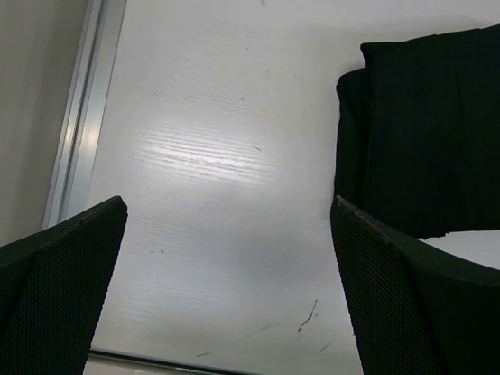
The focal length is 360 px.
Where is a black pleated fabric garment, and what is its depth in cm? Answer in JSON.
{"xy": [433, 144], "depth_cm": 37.4}
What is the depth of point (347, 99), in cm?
39.7
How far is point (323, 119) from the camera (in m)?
0.404
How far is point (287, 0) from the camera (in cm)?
41.1
